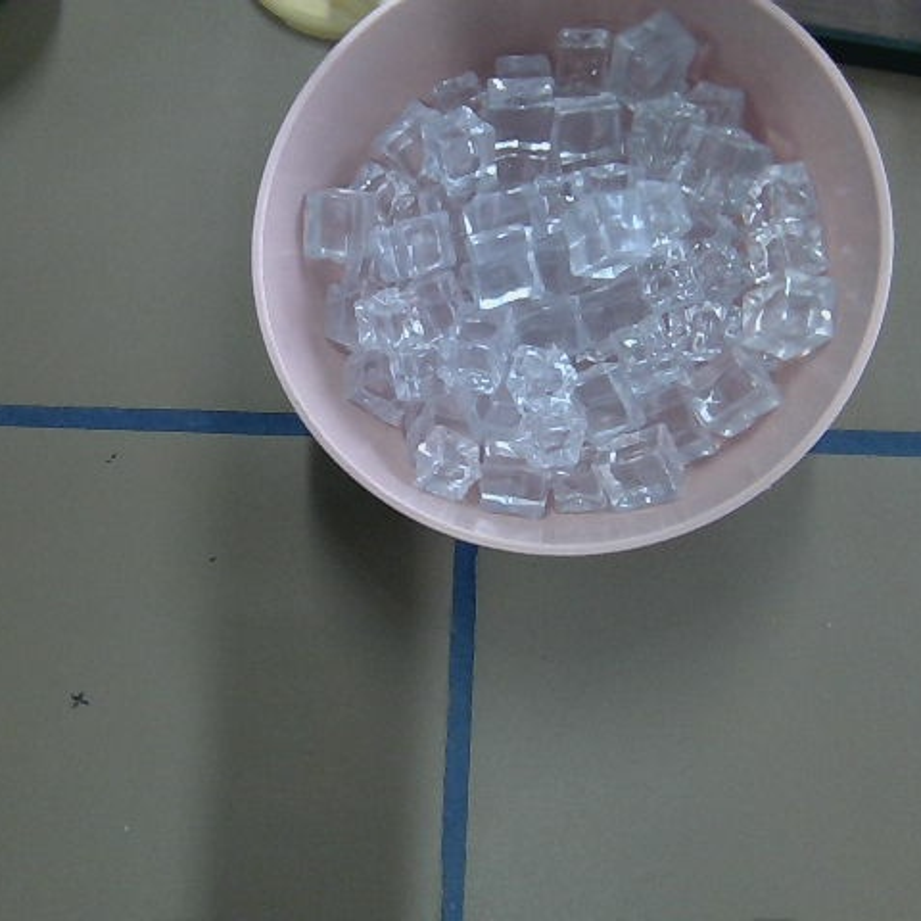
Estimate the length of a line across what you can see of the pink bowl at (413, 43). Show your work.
Real size: about 20.4 cm
Opposite edges: (254, 277), (889, 277)
Apparent size = 889 - 254 = 635 px
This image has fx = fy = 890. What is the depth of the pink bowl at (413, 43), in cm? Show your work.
Depth = focal length * real size / apparent size = 890 * 20.4 / 635 = 28.6 cm
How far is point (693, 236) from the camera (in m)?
0.315
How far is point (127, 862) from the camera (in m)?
0.384
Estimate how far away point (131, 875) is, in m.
0.383
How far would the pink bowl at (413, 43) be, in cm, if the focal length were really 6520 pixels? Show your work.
Depth = focal length * real size / apparent size = 6520 * 20.4 / 635 = 209.5 cm
